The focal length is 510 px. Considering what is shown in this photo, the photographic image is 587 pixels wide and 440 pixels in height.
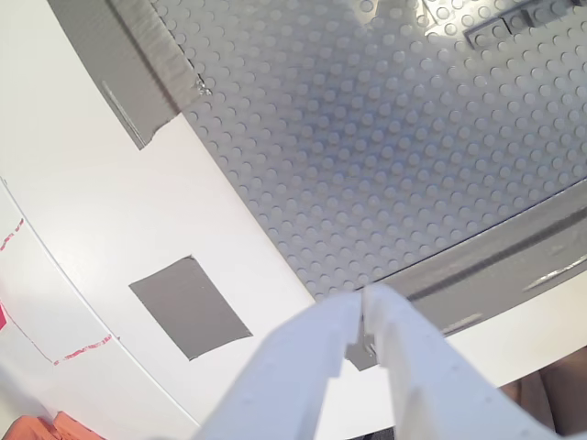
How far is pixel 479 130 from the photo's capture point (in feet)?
0.647

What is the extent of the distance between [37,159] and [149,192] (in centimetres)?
7.9

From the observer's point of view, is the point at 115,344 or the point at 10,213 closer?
the point at 10,213

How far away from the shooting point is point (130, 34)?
203 millimetres

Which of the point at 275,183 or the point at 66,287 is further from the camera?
the point at 66,287

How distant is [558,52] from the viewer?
0.178 meters

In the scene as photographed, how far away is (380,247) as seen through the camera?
0.228 meters

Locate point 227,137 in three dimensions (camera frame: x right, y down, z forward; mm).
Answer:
(-41, -27, 216)

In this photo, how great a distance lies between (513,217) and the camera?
0.212 meters

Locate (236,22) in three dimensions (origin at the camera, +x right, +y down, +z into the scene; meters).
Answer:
(-0.035, -0.074, 0.193)

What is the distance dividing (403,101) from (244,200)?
85 millimetres

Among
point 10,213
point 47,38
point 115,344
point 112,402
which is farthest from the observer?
point 112,402

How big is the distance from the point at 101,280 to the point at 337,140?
164 millimetres

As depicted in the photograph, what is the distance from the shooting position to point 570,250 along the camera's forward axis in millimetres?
215

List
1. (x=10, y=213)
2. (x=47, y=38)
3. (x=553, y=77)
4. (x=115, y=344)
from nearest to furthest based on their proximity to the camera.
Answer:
(x=553, y=77)
(x=47, y=38)
(x=10, y=213)
(x=115, y=344)

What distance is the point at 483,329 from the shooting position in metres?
0.240

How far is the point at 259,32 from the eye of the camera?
0.195m

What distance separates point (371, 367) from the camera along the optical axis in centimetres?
26.0

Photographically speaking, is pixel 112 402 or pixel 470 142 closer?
pixel 470 142

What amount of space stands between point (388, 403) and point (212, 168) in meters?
0.168

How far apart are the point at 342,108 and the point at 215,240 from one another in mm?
91

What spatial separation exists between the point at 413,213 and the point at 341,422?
0.150 metres

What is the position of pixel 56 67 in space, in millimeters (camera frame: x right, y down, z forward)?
(-137, -69, 215)
